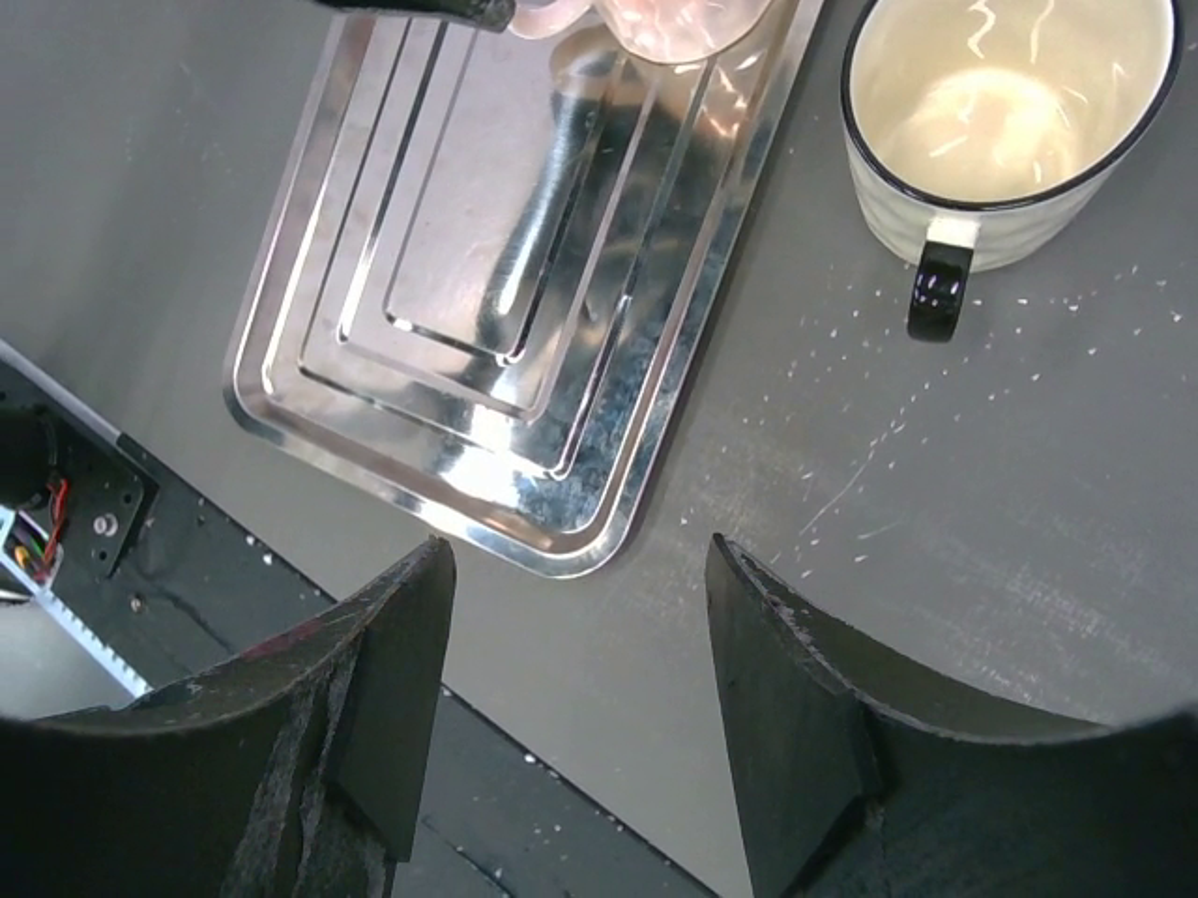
**Question:** Turning the picture 90 degrees anticlockwise into portrait, which half would hold the black handle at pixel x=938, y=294, the top or bottom?
**Answer:** Top.

**Question:** If the gripper ignored the item closer to the image's bottom edge, which of the black handle or the mug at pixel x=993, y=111 would it pick?
**Answer:** The mug.

